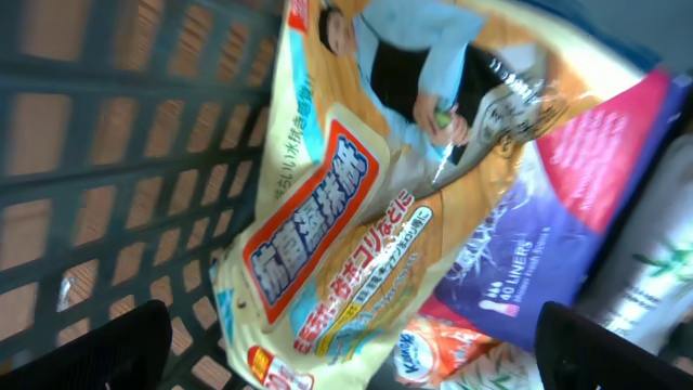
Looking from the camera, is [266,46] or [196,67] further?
[266,46]

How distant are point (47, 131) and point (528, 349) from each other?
0.722ft

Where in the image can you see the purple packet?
[541,249]

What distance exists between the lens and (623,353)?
0.07 m

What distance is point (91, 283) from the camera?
0.506 ft

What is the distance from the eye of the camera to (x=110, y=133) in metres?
0.12

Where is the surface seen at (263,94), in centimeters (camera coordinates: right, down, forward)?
(-4.7, -5.6, 19.4)

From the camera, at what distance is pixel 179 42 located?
129 mm

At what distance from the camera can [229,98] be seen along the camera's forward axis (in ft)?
0.56

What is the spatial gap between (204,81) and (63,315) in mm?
117

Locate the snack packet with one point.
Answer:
[347, 217]

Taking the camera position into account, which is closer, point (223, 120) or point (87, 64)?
point (87, 64)

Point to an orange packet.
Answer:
(455, 352)

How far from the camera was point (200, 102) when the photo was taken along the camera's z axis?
0.16 meters

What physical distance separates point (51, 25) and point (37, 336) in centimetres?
12.4

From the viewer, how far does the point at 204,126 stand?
6.54 inches

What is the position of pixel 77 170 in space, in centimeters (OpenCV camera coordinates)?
(-9.4, -0.9, 12.1)

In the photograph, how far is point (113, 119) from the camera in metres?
0.12

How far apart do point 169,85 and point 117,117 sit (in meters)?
0.02

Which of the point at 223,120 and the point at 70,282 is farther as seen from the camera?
the point at 223,120
